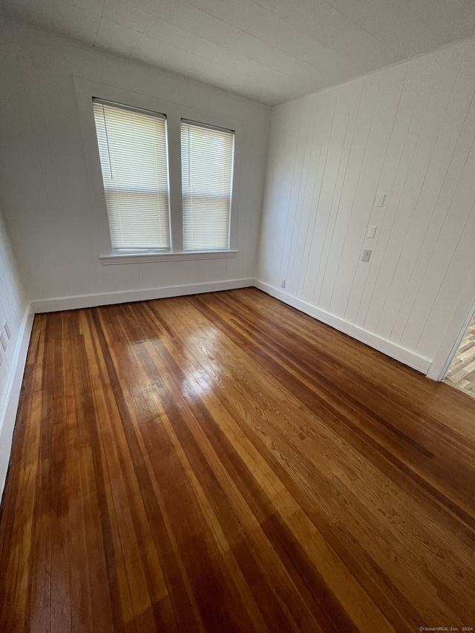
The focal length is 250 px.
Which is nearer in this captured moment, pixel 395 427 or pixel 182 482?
pixel 182 482

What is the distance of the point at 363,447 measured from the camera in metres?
1.52

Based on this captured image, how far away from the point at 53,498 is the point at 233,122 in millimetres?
3970

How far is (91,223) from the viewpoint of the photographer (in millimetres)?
2783

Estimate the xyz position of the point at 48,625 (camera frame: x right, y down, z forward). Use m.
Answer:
(-0.62, 1.02, 0.81)

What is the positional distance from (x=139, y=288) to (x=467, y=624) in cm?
355

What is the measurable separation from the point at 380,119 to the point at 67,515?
11.7 ft

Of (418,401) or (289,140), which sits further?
(289,140)

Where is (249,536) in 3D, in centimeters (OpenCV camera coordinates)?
(5, 95, 107)

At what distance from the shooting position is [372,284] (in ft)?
8.43

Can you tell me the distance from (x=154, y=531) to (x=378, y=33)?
3.31 metres

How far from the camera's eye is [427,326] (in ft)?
7.23

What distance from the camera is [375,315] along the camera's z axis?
2598 millimetres

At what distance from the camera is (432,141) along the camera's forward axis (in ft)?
6.45

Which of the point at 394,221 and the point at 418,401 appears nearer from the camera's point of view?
the point at 418,401

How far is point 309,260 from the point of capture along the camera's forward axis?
3.23m

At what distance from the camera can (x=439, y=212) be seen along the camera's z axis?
201 cm

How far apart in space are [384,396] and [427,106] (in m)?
2.33

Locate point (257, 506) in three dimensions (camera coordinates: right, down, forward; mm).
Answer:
(98, 908, 1180)

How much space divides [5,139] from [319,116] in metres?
3.11

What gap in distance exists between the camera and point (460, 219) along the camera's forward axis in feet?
6.26

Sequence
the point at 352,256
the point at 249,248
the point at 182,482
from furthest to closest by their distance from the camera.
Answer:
the point at 249,248 > the point at 352,256 > the point at 182,482

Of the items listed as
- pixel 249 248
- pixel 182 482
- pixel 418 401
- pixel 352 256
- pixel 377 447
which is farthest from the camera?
pixel 249 248
